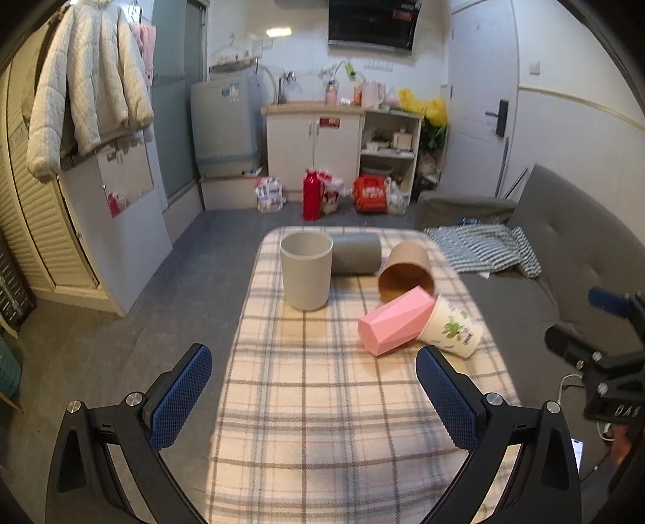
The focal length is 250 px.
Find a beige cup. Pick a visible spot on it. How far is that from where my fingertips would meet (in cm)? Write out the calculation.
Where the fingertips would meet: at (312, 340), depth ≈ 13.1 cm
Beige cup: at (305, 286), depth ≈ 33.9 cm
Forward = object depth - fingertip depth = 33.9 - 13.1 = 20.8 cm
Right of the fingertips ≈ -0.9 cm
Down from the fingertips ≈ -2.0 cm
Total distance = √(forward² + right² + down²) = √(20.8² + (-0.9)² + (-2.0)²) = 20.9 cm
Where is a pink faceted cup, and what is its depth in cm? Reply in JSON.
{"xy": [397, 323], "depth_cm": 28.9}
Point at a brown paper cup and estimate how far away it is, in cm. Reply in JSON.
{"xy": [408, 270], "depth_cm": 39.4}
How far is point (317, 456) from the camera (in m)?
0.208
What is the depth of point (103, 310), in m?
0.989
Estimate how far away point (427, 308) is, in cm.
29.6
